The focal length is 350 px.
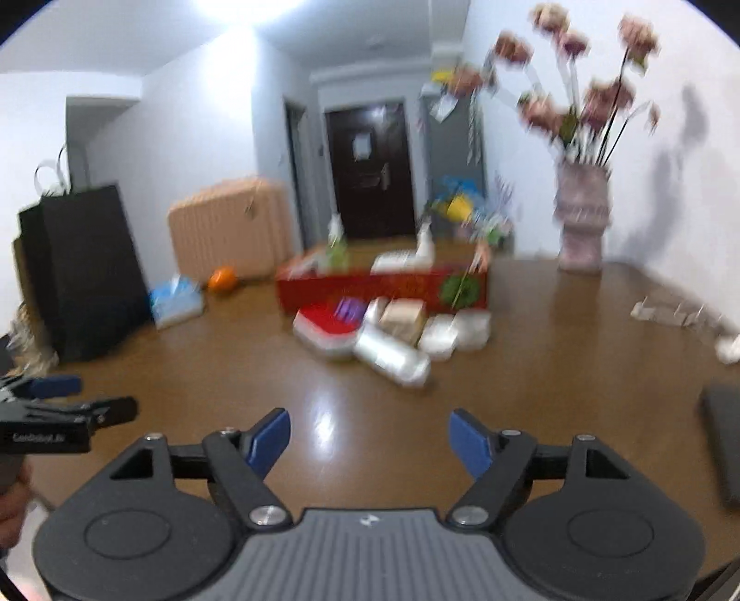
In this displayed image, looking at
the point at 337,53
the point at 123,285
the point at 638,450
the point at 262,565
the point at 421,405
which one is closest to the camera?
the point at 262,565

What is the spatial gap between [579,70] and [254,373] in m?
1.239

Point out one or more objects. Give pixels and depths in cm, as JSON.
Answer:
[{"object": "cardboard tray", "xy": [384, 289], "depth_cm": 49.1}]

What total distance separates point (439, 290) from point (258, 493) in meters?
0.431

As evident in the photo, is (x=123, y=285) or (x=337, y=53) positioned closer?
(x=123, y=285)

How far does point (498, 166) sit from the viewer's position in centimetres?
228.5

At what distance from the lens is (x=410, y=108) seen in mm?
4118

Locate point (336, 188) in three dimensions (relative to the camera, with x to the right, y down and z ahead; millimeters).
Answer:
(-512, -2125, 4802)

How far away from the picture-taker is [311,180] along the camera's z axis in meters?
4.155

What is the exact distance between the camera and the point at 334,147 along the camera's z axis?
4.537 metres

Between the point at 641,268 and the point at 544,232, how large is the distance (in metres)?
0.901

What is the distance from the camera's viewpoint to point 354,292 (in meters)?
0.505

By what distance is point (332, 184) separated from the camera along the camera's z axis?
4788 mm

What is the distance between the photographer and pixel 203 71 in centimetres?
229.1

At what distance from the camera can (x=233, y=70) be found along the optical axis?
228.6 centimetres

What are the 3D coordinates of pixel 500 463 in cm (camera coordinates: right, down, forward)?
(3.3, 3.4, 8.0)

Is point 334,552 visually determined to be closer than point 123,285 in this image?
Yes

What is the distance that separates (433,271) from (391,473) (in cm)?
29.9
